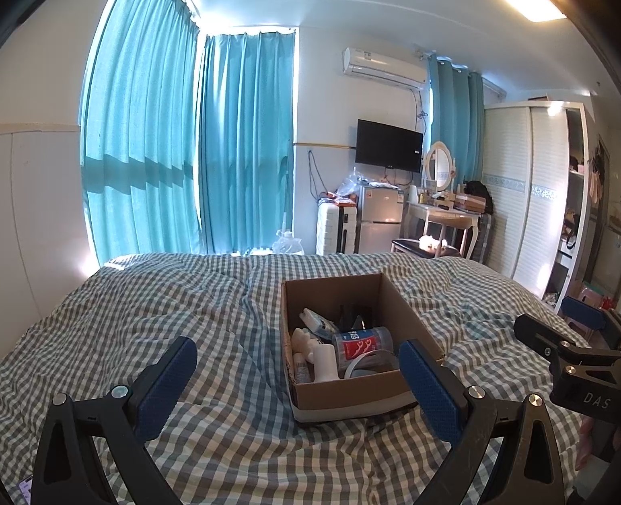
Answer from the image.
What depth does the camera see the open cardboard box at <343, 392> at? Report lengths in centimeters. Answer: Roughly 24cm.
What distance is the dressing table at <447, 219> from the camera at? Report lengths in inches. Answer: Close to 57in.
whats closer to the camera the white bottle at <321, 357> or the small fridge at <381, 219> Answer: The white bottle is closest.
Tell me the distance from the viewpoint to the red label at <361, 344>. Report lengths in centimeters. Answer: Approximately 35cm.
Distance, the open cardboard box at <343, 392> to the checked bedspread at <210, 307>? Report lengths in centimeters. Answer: It's about 31cm.
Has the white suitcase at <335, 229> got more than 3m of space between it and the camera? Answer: no
